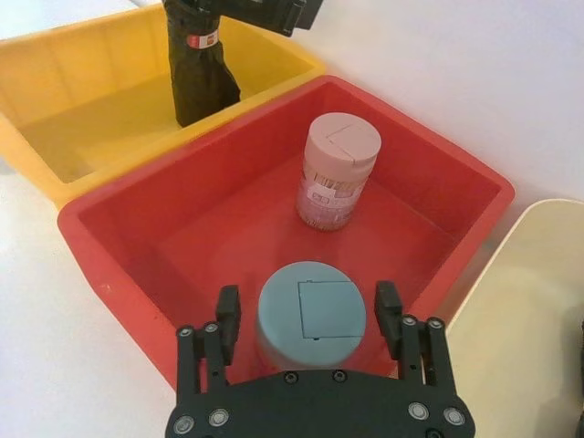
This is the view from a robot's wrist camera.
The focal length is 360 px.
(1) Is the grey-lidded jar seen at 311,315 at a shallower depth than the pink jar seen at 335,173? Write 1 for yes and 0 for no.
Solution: 1
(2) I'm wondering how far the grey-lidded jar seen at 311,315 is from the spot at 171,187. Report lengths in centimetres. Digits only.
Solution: 13.1
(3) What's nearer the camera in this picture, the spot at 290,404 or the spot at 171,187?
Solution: spot at 290,404
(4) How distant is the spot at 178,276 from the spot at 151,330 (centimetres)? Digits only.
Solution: 9.1
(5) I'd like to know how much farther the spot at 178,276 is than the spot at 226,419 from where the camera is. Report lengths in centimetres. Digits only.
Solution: 14.8
